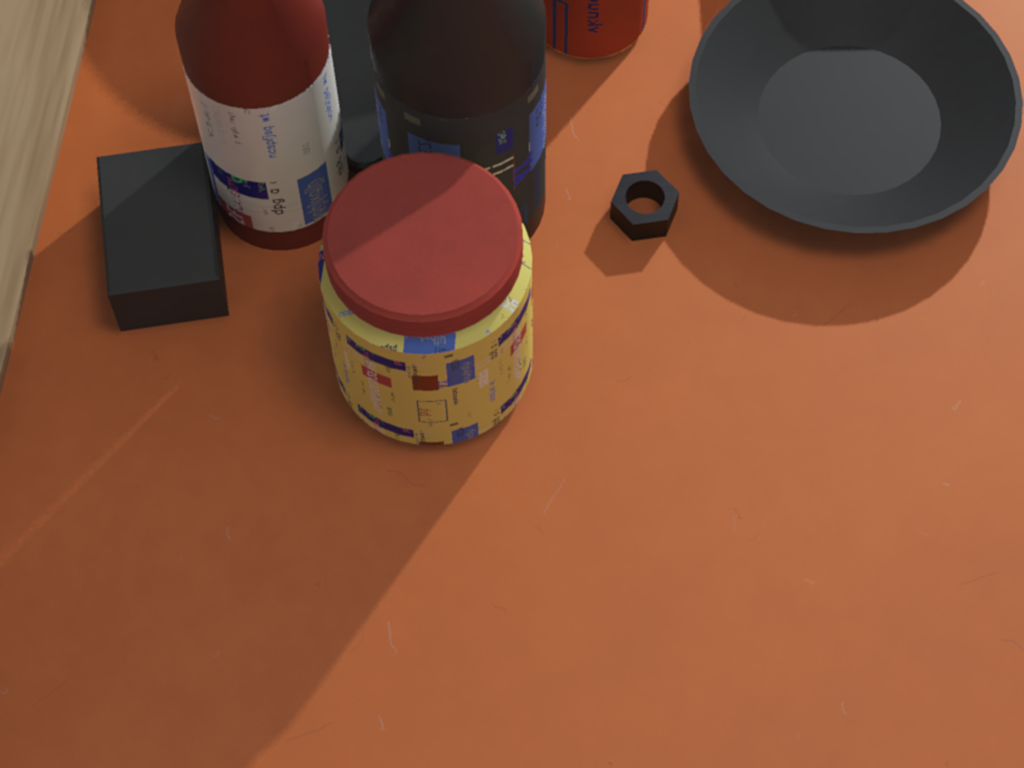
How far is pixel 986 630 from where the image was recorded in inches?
31.31

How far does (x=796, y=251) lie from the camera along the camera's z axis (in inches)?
34.54

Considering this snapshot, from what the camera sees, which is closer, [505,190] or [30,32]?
[505,190]

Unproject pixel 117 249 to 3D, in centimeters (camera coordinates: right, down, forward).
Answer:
(-16.2, -5.5, 84.4)

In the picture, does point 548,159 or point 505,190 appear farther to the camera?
point 548,159

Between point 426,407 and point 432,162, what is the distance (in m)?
0.095

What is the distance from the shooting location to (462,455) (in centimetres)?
83.4

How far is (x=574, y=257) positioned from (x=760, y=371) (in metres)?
0.094

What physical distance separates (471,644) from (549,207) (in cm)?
20.3

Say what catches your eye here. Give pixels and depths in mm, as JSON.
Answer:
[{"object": "plate", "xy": [856, 108], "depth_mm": 907}, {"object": "block", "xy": [161, 237], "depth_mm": 847}]

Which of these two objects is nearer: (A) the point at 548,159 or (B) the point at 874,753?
(B) the point at 874,753

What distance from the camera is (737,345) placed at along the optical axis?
856 mm

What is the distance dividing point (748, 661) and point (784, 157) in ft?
0.761

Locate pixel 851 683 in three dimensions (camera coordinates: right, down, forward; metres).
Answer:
(0.129, 0.114, 0.786)

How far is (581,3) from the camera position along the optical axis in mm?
888

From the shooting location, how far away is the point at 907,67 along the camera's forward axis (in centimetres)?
91.7

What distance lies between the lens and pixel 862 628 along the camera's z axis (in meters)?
0.796

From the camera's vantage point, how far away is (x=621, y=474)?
2.719 ft
